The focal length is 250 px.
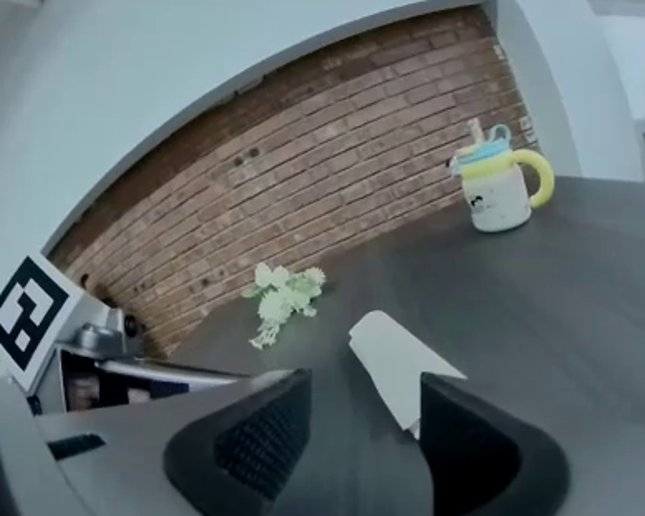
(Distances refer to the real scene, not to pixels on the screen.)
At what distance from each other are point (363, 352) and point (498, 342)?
0.464ft

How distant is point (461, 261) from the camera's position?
1.243 ft

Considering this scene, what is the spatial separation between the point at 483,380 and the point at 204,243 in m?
1.04

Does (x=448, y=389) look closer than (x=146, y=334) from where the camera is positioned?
Yes

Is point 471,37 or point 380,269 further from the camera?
point 471,37

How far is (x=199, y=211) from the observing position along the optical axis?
0.96 meters

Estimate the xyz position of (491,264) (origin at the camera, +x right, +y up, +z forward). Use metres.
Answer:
(0.251, -0.011, 0.323)

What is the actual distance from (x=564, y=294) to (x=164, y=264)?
1.28 metres

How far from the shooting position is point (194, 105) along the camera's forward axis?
737 millimetres

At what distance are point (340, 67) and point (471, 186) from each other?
684mm

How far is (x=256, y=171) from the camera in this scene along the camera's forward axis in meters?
0.90

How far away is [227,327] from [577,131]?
126.7cm

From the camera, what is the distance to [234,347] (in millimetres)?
502

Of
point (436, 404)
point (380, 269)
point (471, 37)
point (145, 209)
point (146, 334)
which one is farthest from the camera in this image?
point (146, 334)

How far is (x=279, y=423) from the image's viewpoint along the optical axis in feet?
0.25

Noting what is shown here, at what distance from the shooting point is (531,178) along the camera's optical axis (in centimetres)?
53.2

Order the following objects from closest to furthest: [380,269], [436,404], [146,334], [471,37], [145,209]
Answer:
[436,404], [380,269], [471,37], [145,209], [146,334]

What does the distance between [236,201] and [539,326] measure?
3.164 ft

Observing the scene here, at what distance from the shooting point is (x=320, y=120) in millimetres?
820

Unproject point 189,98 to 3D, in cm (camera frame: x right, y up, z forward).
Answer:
(-45.3, 51.8, 71.4)

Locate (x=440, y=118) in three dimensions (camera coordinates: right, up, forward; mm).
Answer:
(412, 507, 768)

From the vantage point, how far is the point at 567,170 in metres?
0.64
